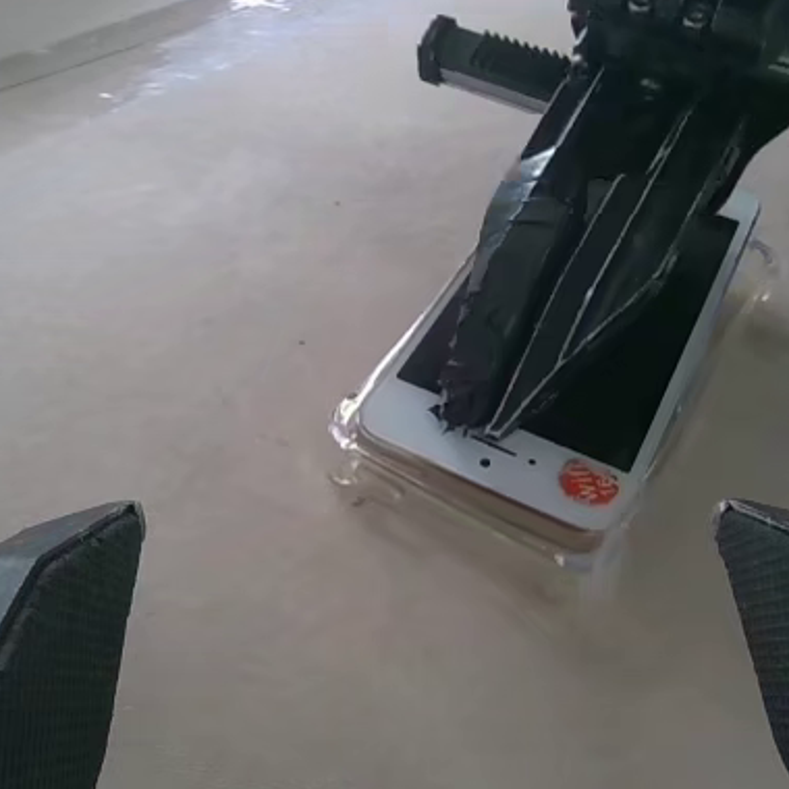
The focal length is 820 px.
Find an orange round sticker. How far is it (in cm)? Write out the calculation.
Position in the image: (588, 482)
Edges: (559, 472), (614, 495)
Size in pixels = sqrt((614 - 559)^2 + (495 - 472)^2) = 60 px
Actual size: about 1.1 cm
Depth = focal length * actual size / size in pixels = 820 * 1.1 / 60 = 15.0 cm
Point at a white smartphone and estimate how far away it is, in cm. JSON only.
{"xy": [532, 449], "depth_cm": 15.5}
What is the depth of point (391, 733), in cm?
12.3
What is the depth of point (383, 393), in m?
0.16
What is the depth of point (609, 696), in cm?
12.8
